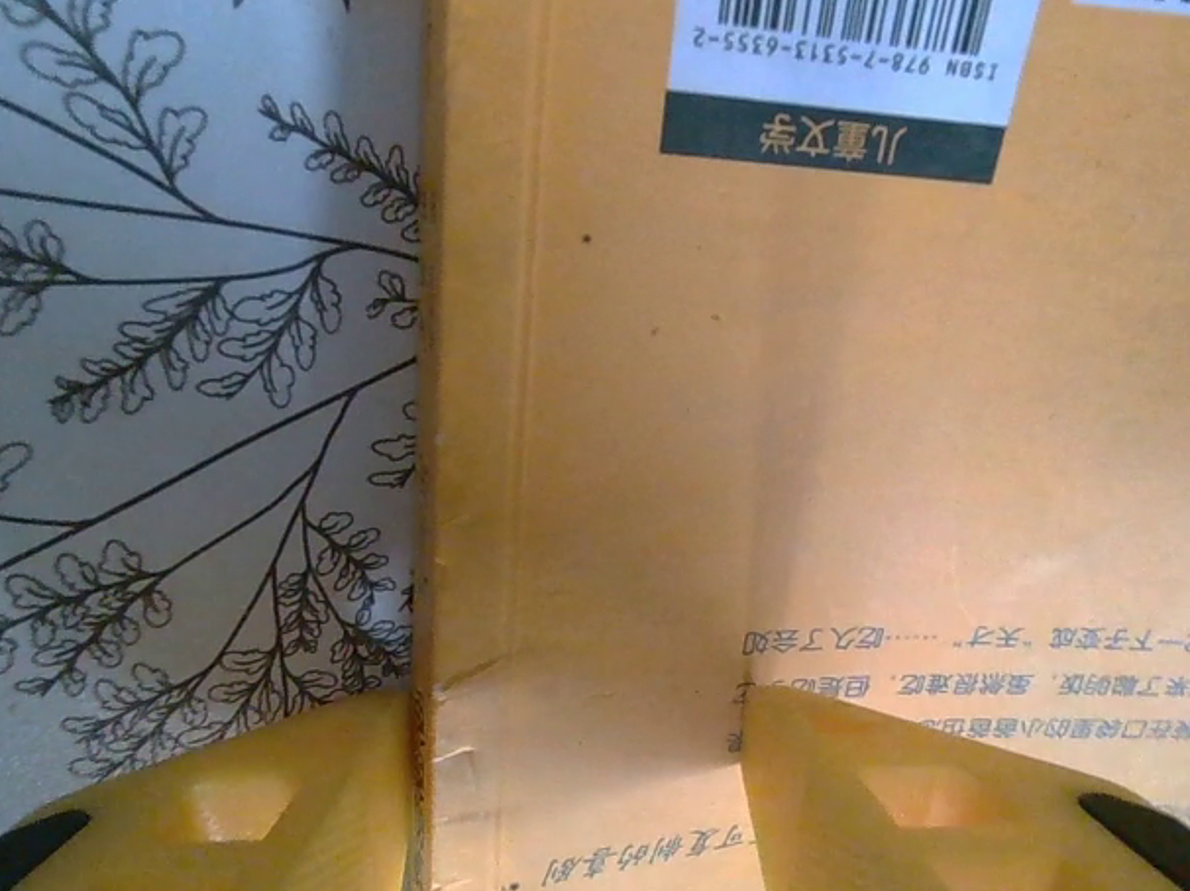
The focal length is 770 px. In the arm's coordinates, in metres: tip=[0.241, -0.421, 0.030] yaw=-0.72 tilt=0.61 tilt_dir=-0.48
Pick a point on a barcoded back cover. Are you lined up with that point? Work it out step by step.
Barcoded back cover: pixel (758, 401)
Where the gripper would land, going straight down: (583, 720)
Gap right in the image ≈ 0.014 m
Gap up in the image ≈ 0.040 m
Image right, in the arm's axes = (cos(yaw), sin(yaw)) = (cos(-0.72), sin(-0.72)) = (0.752, -0.659)
Image up, in the arm's axes = (-sin(yaw), cos(yaw)) = (0.659, 0.752)
Move = gap right * image right + gap up * image up = 0.014 * (0.752, -0.659) + 0.040 * (0.659, 0.752) = (0.037, 0.021) m
New position = tip + move = (0.241, -0.421) + (0.037, 0.021) = (0.278, -0.400) m
Length of the move = sqrt(0.037^2 + 0.021^2) = 0.043 m
Lined up (within 0.02 m)? 0.043 >= 0.02, so no
